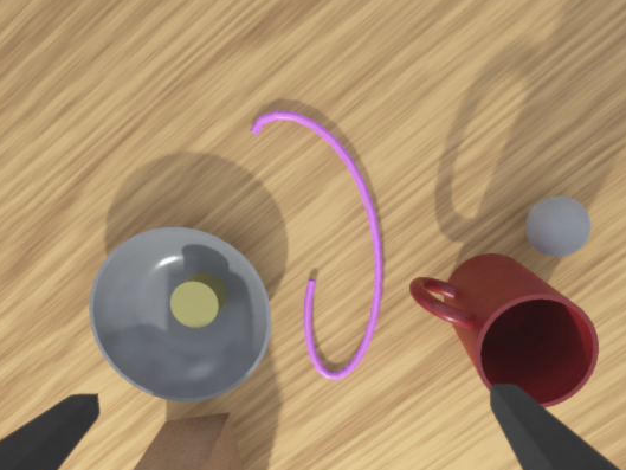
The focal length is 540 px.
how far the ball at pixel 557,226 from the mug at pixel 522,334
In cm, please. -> Approximately 8.9 centimeters.
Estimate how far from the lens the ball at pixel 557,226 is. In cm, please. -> Approximately 35.2 centimeters.
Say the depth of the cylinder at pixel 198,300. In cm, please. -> Approximately 39.0 centimeters.
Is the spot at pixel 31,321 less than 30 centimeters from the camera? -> No.
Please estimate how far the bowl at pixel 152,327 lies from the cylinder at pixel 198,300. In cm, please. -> Approximately 6.1 centimeters.
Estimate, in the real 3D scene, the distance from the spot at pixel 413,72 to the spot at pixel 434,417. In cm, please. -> Approximately 26.6 centimeters.
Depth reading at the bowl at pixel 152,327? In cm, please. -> Approximately 42.5 centimeters.
